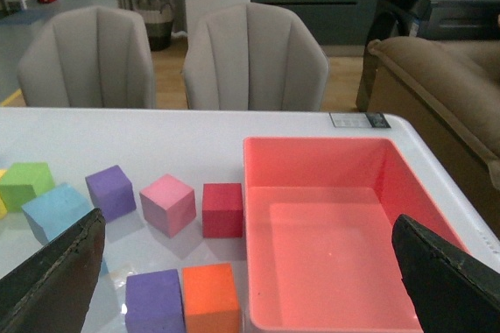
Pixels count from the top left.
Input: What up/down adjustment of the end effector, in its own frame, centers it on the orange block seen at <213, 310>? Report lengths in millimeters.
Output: 276 millimeters down
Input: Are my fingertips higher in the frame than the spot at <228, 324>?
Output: Yes
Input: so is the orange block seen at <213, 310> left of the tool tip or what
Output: Yes
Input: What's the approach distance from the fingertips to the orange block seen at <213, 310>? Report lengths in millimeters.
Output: Approximately 163 millimeters
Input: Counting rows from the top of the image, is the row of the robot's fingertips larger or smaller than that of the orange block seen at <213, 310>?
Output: Smaller
